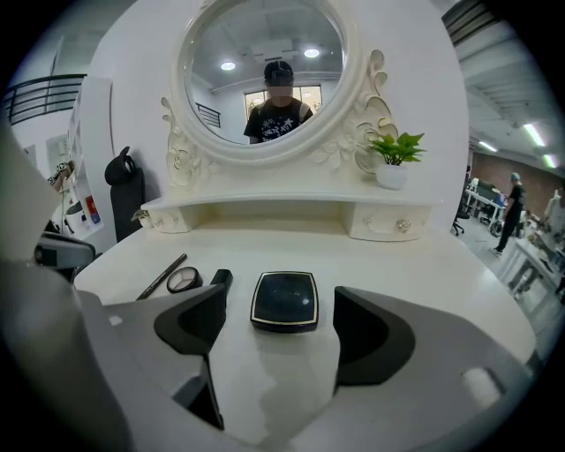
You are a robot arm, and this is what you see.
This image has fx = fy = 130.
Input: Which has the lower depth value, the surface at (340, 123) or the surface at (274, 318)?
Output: the surface at (274, 318)
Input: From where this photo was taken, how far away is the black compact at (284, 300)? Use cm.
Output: approx. 12.1 centimeters
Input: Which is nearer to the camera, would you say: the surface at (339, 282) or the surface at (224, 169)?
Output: the surface at (339, 282)
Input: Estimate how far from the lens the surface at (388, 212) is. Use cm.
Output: approx. 18.8 centimeters
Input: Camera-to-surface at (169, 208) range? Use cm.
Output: approx. 27.6 centimeters
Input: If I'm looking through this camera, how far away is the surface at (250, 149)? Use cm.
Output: approx. 28.4 centimeters
